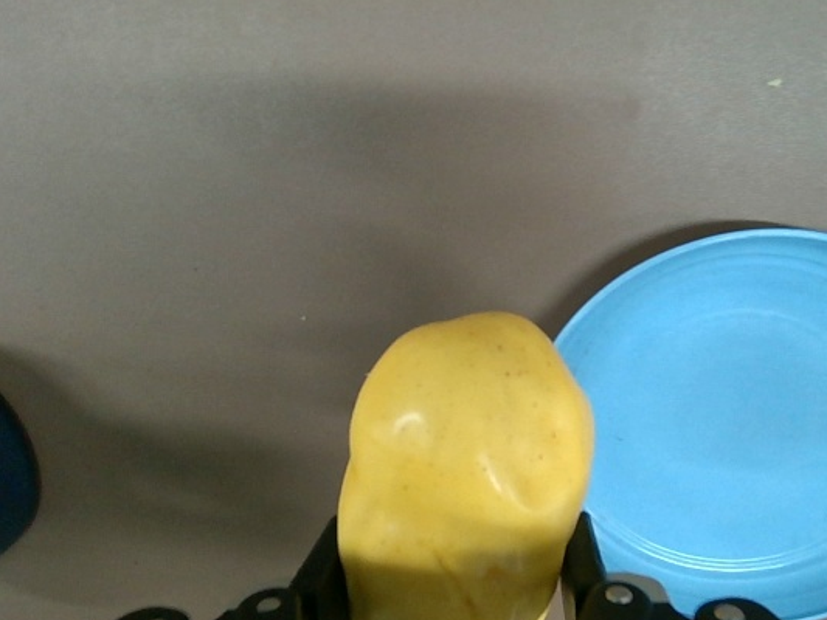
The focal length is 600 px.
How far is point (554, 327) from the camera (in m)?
0.28
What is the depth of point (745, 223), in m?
0.25
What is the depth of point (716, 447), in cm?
27.9
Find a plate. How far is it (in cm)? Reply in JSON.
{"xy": [785, 383], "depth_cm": 26.6}
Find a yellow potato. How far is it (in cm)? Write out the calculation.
Pixel: (466, 482)
Edges: (349, 460), (572, 531)
Apparent size = sqrt((572 - 349)^2 + (531 - 460)^2) = 234 px
Real size: about 5.1 cm
Distance from the camera = focal length * real size / apparent size = 600 * 5.1 / 234 = 13.1 cm
